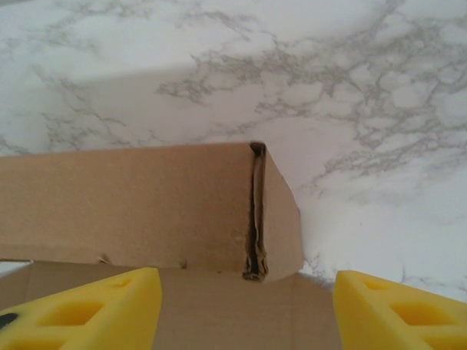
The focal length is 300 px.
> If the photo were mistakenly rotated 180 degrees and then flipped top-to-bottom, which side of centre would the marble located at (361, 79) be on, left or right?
left
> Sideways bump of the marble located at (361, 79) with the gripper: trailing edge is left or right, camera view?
left
